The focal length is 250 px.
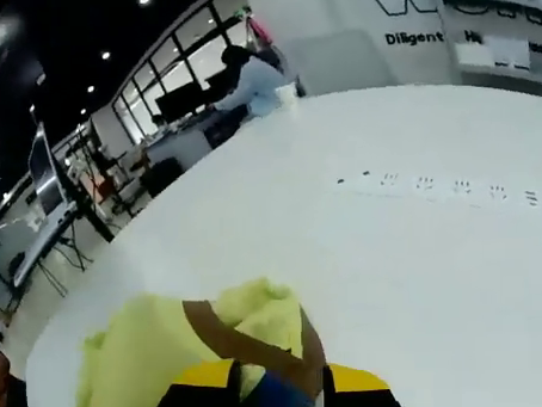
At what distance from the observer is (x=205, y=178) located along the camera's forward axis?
0.535 m

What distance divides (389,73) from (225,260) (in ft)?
3.768

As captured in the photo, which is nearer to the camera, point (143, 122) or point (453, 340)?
point (453, 340)

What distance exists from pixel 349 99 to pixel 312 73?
1.210ft

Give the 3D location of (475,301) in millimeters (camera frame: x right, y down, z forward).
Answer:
(137, 57, 117)

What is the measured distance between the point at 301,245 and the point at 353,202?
0.076 m

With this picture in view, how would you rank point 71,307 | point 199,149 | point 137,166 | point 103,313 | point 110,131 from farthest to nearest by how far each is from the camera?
point 110,131
point 137,166
point 199,149
point 71,307
point 103,313

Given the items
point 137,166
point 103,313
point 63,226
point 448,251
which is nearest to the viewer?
point 448,251

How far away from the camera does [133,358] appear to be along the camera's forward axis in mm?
85

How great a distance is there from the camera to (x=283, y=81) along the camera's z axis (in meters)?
1.873

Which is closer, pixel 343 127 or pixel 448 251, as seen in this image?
pixel 448 251

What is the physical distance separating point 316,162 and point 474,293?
0.941ft

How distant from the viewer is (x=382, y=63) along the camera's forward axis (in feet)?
3.163

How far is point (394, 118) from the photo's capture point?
429mm

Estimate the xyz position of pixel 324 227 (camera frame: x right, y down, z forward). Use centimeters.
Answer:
(5.2, 2.3, 24.4)

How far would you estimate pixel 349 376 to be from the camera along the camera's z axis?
3.07 inches

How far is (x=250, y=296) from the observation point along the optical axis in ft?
0.516

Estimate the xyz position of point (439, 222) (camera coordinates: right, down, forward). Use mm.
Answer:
(148, 10, 187)

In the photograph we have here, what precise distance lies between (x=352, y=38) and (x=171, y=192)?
40.43 inches

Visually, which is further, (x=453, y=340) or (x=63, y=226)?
(x=63, y=226)

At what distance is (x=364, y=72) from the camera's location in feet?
3.167

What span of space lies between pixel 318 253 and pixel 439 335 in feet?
0.413

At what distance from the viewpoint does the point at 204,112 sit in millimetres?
2309
